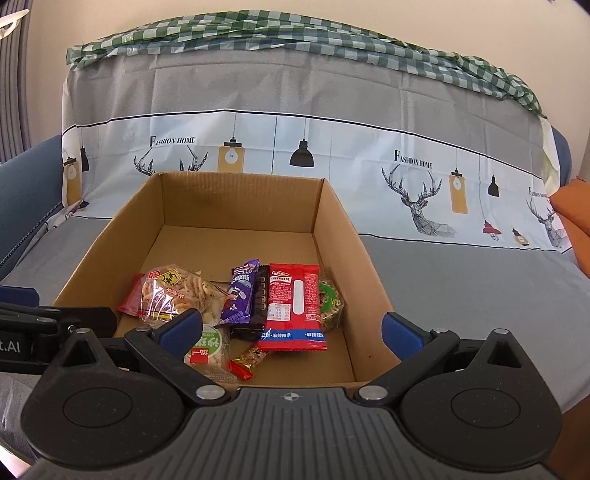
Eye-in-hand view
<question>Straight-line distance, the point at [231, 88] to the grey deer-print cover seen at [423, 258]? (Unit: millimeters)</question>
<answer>573</answer>
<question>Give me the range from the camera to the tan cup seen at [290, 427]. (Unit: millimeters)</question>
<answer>Can't see any tan cup.</answer>
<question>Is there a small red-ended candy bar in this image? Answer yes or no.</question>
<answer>Yes.</answer>
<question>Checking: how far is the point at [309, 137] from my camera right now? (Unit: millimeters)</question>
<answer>622</answer>
